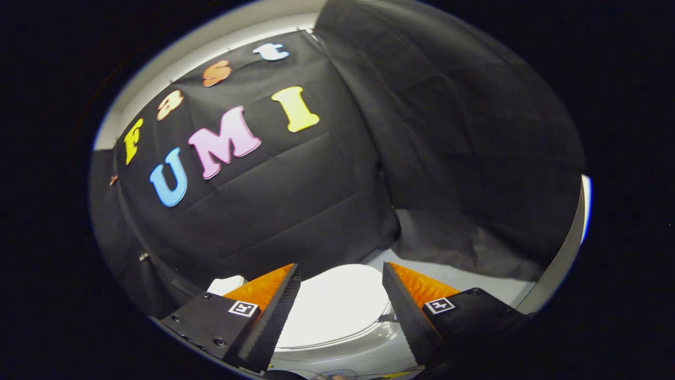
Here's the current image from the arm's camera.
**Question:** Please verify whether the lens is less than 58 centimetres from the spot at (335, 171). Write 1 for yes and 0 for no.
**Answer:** 0

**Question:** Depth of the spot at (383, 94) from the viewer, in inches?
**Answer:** The camera is 28.1 inches from the spot at (383, 94).

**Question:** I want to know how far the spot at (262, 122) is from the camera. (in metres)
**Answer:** 0.729 metres, roughly.

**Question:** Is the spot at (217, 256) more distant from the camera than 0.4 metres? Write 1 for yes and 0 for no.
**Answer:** 1

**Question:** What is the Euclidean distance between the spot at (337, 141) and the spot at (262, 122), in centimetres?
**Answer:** I'd say 40.6 centimetres.

